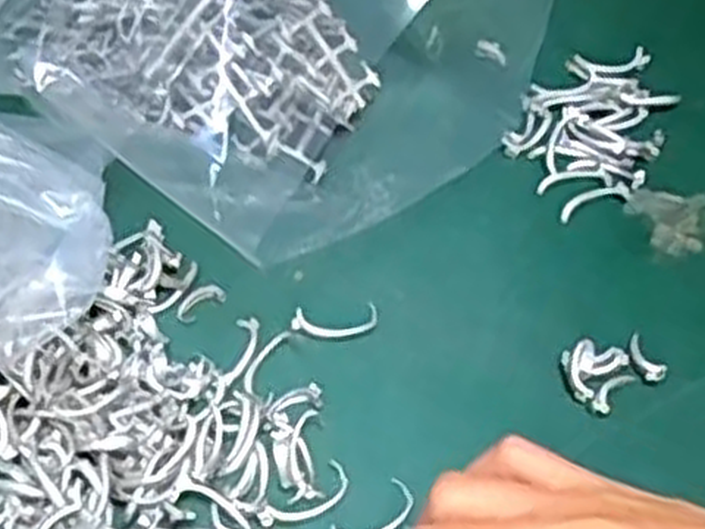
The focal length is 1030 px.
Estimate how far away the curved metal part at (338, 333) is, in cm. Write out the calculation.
Edges: (289, 325), (378, 320)
True size ~ 3.3 cm
Size in pixels = sqrt((378 - 289)**2 + (325 - 320)**2) = 89 px
Distance = focal length * true size / size in pixels = 1030 * 3.3 / 89 = 38.2 cm
